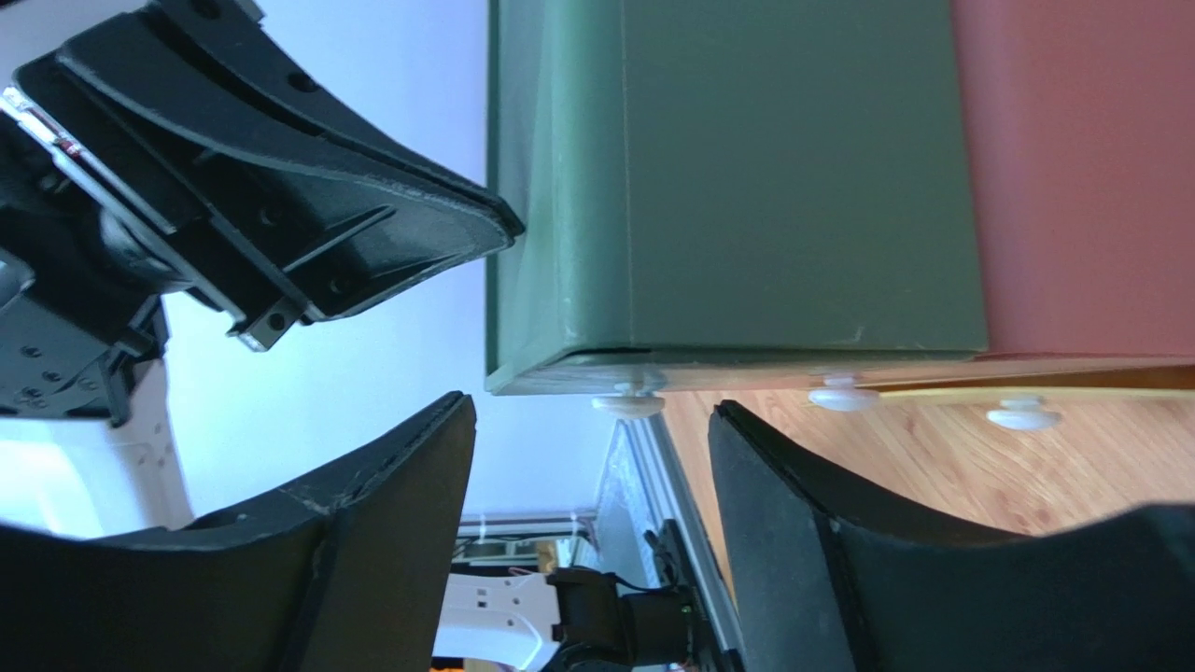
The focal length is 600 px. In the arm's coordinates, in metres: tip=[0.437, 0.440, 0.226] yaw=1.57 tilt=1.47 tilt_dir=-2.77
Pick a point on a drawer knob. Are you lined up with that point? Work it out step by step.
Drawer knob: at (861, 398)
Where the gripper would land if it went straight down: (1182, 430)
Gap right in the image ≈ -0.015 m
Gap up in the image ≈ 0.009 m
Image right, in the arm's axes = (cos(yaw), sin(yaw)) = (cos(1.57), sin(1.57)) = (0.001, 1.000)
Image up, in the arm's axes = (-sin(yaw), cos(yaw)) = (-1.000, 0.001)
Move = gap right · image right + gap up · image up = -0.015 · (0.001, 1.000) + 0.009 · (-1.000, 0.001) = (-0.009, -0.015) m
Goal = tip + move = (0.437, 0.440) + (-0.009, -0.015) = (0.428, 0.425) m
Length of the move = √((-0.009)² + (-0.015)²) = 0.017 m
Lined up (within 0.02 m)? 0.017 < 0.02, so yes
